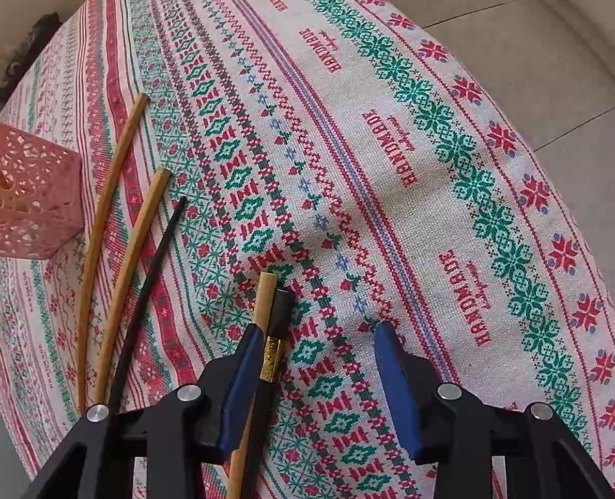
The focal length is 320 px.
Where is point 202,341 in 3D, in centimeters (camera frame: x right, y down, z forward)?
(-5.0, 4.4, 14.2)

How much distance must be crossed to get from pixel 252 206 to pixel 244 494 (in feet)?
0.487

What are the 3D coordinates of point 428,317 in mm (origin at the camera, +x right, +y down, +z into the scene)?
(46, 26, 114)

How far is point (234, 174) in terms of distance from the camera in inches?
5.86

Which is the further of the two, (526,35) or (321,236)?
(526,35)

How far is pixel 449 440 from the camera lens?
59mm

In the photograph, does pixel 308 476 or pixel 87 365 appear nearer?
pixel 308 476

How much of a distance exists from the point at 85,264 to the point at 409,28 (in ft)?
0.788

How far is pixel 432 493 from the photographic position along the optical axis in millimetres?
102

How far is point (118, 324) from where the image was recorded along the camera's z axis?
0.161 m

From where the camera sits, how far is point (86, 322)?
0.173 metres

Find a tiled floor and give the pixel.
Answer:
[584, 68]

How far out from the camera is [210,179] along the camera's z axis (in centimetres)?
15.3

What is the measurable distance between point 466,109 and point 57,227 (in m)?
0.249

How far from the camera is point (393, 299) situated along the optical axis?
0.119 meters

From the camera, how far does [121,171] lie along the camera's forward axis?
17.9 cm

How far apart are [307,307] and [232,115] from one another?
105 mm

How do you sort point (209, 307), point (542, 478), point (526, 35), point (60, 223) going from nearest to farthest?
point (542, 478), point (209, 307), point (60, 223), point (526, 35)

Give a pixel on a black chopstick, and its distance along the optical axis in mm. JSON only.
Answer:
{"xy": [278, 321], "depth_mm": 130}

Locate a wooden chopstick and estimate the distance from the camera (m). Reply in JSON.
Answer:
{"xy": [264, 301], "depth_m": 0.130}
